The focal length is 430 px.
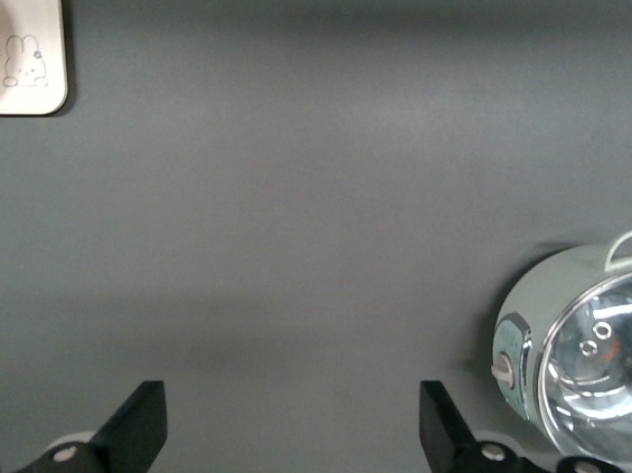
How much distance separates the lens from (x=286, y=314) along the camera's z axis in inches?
22.97

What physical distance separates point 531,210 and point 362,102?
0.255 m

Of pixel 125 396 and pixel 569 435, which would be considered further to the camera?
pixel 125 396

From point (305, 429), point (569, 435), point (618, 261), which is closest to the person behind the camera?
point (618, 261)

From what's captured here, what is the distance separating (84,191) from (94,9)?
0.755 feet

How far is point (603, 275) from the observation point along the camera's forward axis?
44.0cm

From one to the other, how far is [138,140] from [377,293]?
0.372 metres

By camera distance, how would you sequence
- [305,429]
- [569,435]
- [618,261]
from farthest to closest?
[305,429] → [569,435] → [618,261]

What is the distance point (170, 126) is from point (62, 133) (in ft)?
0.480

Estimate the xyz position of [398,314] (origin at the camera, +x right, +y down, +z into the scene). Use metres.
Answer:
(0.110, 0.105, 0.577)

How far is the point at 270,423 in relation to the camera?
1.989ft

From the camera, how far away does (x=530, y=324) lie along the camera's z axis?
0.469 m

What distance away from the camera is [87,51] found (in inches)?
21.57

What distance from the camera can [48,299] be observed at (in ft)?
1.951

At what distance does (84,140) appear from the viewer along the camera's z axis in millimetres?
563

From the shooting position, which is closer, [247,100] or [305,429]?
[247,100]

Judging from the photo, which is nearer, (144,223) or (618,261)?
(618,261)

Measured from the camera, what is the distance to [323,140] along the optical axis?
550 millimetres

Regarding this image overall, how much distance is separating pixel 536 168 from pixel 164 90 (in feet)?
1.574

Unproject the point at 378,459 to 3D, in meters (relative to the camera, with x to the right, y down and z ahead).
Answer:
(0.089, 0.317, 0.608)

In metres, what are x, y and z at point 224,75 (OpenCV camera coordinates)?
(-0.115, -0.203, 0.545)

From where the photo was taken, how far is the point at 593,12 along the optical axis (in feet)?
1.695

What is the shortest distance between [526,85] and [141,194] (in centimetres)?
50.6
